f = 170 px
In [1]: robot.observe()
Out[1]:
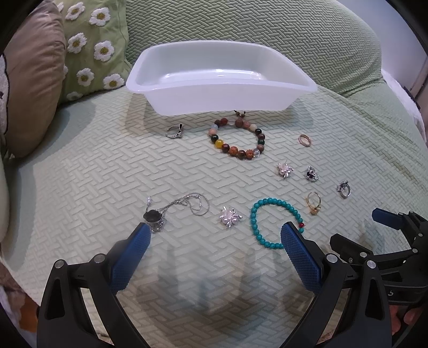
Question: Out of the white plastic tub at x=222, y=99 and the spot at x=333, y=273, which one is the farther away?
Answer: white plastic tub at x=222, y=99

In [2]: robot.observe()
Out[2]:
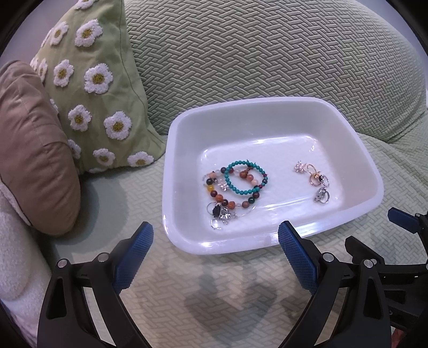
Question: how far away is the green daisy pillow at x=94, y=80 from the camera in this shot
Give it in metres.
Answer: 0.164

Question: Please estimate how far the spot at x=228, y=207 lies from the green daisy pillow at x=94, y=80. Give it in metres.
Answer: 0.290

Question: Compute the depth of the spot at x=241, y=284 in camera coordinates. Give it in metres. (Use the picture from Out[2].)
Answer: 0.186

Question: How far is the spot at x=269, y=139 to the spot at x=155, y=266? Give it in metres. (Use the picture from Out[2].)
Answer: 0.289

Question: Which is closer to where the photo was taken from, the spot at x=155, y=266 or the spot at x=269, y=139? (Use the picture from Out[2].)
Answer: spot at x=155, y=266

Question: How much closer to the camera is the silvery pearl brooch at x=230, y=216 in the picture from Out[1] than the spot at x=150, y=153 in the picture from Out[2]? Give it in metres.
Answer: 0.138

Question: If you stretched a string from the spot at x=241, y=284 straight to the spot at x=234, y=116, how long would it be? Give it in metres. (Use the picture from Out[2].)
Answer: 0.253

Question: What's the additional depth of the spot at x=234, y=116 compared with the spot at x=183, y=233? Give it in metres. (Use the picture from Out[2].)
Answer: 0.080

